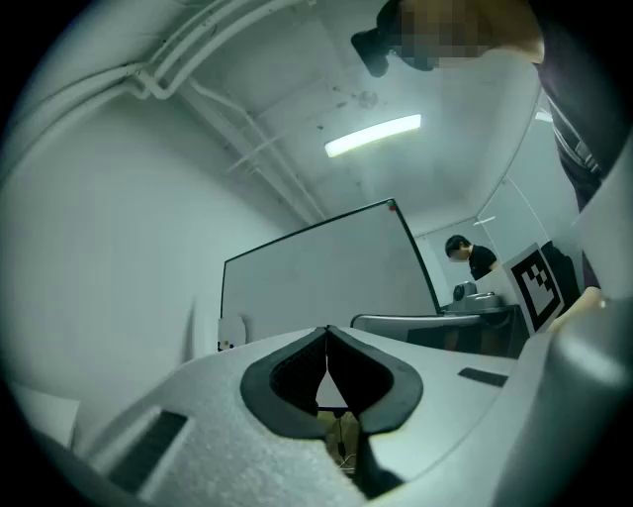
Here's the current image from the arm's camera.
[request] Less than 0.6m between the lens and pixel (267, 252)? (Y/N)
[reply] N
[request] Depth estimate for pixel (269, 248), please. Give it in metres. Roughly is fine.
[reply] Roughly 0.9m from the viewpoint.
[request] Find the distance between the whiteboard at (317, 281) and the camera. Give it in metres. Roughly is fine. Not visible? Then just say missing.
[reply] I'd say 0.7m.
